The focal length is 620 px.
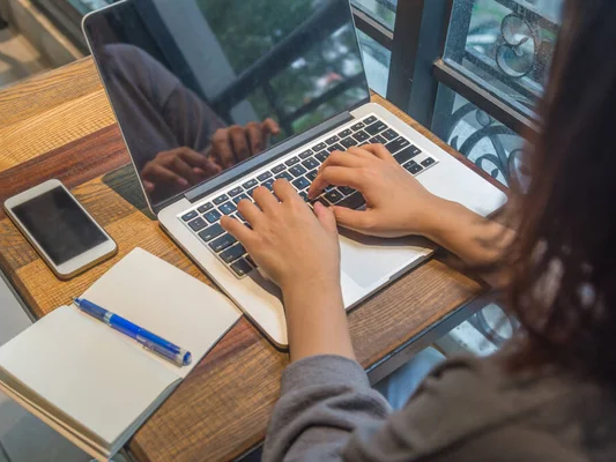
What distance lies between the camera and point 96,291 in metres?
0.70

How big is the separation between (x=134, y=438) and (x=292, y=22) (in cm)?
55

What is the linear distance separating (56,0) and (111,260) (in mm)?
1594

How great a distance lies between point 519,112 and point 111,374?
0.79 meters

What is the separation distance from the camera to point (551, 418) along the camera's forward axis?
1.37 ft

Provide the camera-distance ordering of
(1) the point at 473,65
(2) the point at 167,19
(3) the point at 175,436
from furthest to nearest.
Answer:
(1) the point at 473,65 > (2) the point at 167,19 > (3) the point at 175,436

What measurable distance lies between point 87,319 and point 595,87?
55 cm

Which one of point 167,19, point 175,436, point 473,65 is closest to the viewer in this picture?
point 175,436

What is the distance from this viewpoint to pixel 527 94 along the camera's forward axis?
3.52 ft

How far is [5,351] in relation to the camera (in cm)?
64

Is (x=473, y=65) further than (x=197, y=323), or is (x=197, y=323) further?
(x=473, y=65)

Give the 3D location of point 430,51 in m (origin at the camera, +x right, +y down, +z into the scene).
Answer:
(0.23, -0.33, 1.15)

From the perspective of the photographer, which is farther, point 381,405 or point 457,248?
point 457,248

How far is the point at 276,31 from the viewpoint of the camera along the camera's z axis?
0.81 metres

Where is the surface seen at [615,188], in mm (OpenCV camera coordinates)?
(197, -27, 398)

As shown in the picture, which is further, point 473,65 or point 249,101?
point 473,65

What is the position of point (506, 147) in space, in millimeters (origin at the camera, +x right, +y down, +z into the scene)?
(381, -161, 1190)

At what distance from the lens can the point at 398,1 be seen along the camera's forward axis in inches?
43.4

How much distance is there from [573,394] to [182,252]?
0.49 m

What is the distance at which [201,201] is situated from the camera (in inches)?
31.3

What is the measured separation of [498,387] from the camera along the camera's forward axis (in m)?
0.44

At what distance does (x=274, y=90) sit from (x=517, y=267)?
443mm

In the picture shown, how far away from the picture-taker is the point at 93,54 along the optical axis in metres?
0.68
